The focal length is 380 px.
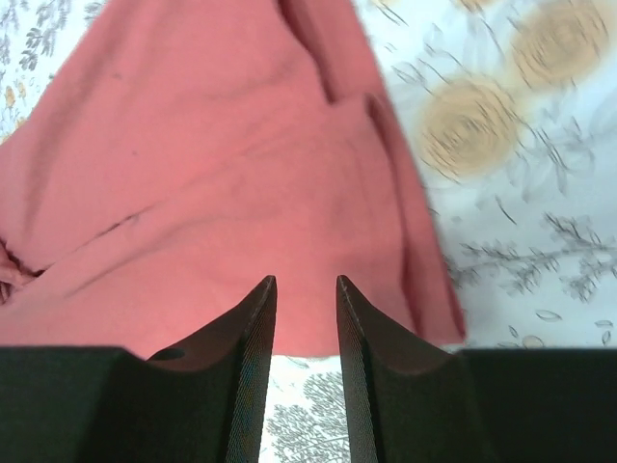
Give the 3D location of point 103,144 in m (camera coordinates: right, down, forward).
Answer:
(-0.154, -0.069, 0.282)

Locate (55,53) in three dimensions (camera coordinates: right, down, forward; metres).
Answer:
(-0.203, -0.146, 0.300)

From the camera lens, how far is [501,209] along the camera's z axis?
0.492 feet

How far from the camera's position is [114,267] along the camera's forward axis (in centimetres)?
31.1

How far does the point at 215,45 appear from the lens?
210mm

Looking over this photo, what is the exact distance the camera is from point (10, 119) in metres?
0.364

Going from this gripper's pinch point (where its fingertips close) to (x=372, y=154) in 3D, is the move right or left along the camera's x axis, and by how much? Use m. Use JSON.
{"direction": "right", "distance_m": 0.030}

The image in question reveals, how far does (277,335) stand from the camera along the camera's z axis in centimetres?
22.8

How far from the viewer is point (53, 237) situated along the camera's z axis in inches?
14.22

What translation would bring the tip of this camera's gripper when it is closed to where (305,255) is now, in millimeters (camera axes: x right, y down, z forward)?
(-1, -9, 56)

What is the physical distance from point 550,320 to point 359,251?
0.279 ft

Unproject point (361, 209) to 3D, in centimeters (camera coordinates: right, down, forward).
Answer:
(2.5, -1.2, 18.2)

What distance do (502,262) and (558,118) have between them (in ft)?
0.189

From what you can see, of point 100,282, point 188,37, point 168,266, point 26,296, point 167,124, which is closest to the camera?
point 188,37

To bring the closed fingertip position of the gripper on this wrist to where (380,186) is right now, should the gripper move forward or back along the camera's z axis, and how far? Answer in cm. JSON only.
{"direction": "forward", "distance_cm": 2.5}

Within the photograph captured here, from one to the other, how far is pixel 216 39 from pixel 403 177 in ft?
0.432

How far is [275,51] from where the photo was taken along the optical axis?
0.624 feet

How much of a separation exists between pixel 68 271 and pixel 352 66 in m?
0.315

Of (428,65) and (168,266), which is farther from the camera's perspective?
(168,266)

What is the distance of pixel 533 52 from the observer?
5.29 inches

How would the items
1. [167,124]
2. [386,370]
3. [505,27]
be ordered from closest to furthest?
[386,370] < [505,27] < [167,124]

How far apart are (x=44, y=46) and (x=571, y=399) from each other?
1.311 feet

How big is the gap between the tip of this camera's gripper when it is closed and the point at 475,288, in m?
0.074

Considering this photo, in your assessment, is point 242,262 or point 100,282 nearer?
point 242,262

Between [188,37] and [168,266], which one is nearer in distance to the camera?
[188,37]

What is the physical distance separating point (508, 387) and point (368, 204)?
0.496 feet

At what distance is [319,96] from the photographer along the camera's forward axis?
183 mm
